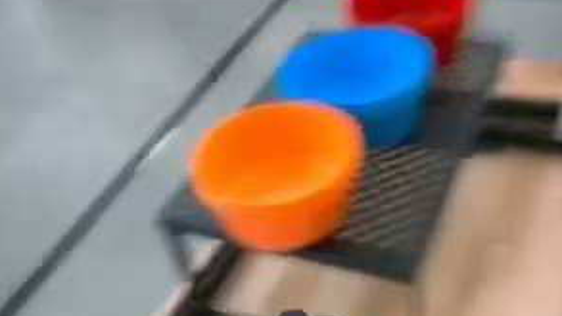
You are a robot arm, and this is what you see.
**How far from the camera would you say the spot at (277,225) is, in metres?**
0.424 m

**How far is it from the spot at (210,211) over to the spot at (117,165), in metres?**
1.879 m

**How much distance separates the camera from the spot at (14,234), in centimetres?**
207.5 cm

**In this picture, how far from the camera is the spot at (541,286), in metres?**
0.549 m

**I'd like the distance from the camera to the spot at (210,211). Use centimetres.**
49.5 cm

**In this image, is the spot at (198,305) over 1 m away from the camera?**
no

